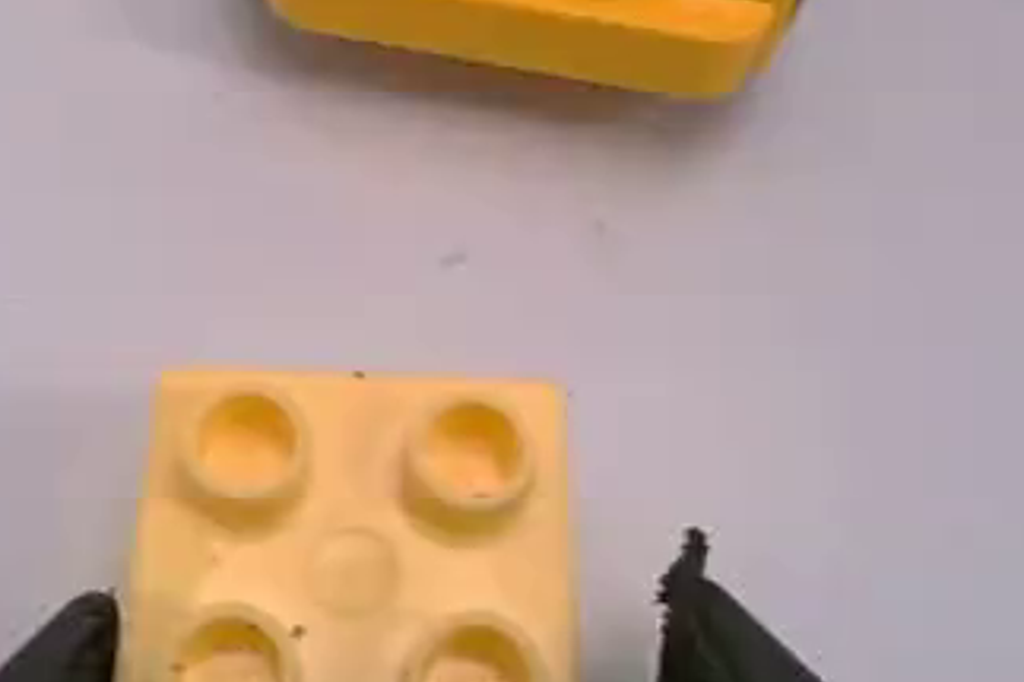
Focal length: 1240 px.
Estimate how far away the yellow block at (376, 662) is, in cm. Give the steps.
Real size ≈ 3.0 cm
Endpoints: (118, 662), (575, 662)
Size in pixels = 575 - 118 = 457 px
Depth = focal length × real size / size in pixels = 1240 × 3.0 / 457 = 8.1 cm
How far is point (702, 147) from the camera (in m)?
0.134
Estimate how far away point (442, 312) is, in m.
0.121
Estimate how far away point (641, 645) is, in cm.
10.5
